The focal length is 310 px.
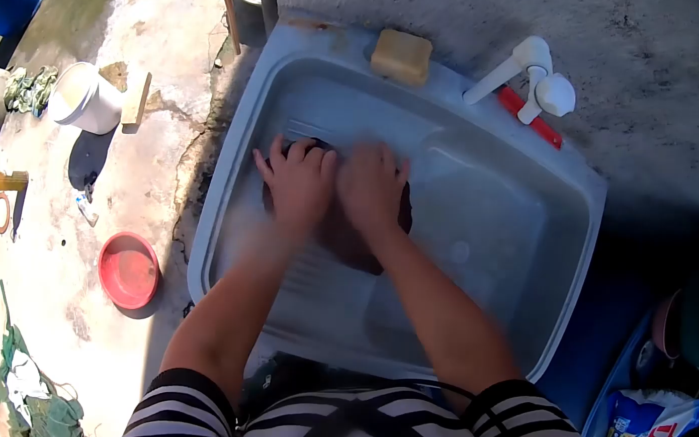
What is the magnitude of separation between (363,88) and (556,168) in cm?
44.2

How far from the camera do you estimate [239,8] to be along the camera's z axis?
137.9 centimetres

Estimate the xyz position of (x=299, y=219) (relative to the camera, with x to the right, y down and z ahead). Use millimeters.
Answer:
(-67, 2, 416)

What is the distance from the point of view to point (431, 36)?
0.426 meters

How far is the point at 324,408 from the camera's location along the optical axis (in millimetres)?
255

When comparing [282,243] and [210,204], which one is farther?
[210,204]

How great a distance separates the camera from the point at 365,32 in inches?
18.13

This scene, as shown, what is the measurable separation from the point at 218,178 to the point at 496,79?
459 millimetres

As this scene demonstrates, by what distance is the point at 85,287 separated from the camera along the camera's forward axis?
137.2 centimetres

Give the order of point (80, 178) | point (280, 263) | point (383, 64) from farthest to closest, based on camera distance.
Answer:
point (80, 178) → point (383, 64) → point (280, 263)

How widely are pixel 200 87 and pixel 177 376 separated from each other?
1.613m

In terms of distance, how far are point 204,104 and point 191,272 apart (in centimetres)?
131.9

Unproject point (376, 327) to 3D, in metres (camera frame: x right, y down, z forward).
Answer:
(0.051, 0.194, 0.530)

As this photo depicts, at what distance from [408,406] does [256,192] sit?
1.314 ft

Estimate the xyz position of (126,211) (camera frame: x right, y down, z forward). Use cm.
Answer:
(-136.8, -7.3, 155.2)

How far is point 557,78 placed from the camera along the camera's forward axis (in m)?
0.238

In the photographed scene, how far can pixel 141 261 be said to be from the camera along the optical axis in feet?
4.527

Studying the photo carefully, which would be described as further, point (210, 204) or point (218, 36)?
point (218, 36)

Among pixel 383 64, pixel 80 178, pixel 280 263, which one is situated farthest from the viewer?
pixel 80 178

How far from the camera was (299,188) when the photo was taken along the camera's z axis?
42.2cm

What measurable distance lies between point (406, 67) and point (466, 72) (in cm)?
14.7

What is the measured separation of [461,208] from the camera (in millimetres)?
741
